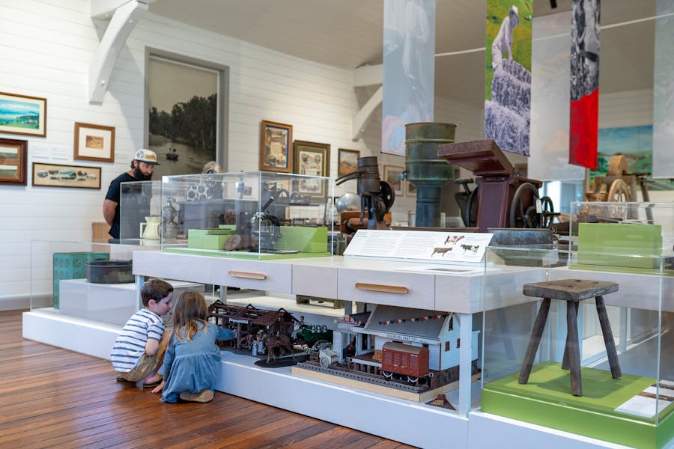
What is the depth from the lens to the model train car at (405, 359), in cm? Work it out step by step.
Edges: (381, 355), (429, 364)
Real size parallel to the image plane ≈ 25.4 cm
Size in the image = √((429 - 381)² + (364 - 355)²) = 49 px
Focal length ≈ 600 px
Depth = focal length × real size / size in the image = 600 × 25.4 / 49 = 311.0 cm
